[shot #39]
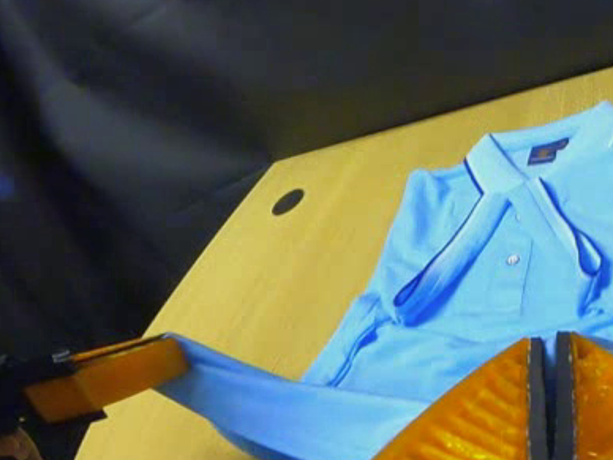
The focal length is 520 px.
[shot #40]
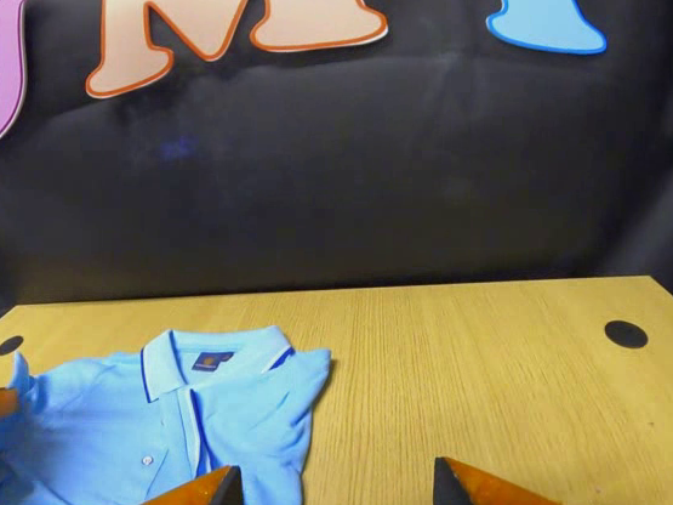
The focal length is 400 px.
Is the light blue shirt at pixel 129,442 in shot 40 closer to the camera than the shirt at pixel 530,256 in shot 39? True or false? true
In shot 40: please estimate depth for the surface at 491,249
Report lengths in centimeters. 47.0
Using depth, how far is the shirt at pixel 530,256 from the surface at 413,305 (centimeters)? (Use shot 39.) 9.5
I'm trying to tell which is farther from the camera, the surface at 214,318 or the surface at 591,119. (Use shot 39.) surface at 214,318
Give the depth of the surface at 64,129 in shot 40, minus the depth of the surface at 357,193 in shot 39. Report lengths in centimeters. -20.1
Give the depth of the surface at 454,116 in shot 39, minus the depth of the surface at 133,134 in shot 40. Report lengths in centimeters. 18.9
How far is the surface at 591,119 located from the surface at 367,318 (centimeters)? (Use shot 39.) 28.7
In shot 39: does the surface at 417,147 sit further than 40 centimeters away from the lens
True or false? true
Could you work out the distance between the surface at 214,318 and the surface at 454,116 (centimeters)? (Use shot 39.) 40.1
